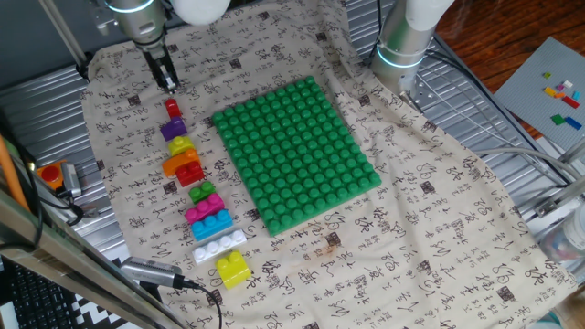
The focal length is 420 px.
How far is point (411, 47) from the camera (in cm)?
101.7
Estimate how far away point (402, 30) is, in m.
0.979
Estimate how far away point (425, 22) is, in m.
0.945
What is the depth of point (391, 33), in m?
1.009
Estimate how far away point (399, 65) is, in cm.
107.3
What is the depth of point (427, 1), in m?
0.884
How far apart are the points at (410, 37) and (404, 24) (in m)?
0.039
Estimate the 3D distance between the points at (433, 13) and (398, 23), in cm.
8.1
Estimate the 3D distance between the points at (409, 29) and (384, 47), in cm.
9.9
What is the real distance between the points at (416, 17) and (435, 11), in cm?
4.2
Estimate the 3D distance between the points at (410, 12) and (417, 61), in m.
0.188
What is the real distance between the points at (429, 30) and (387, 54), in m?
0.120
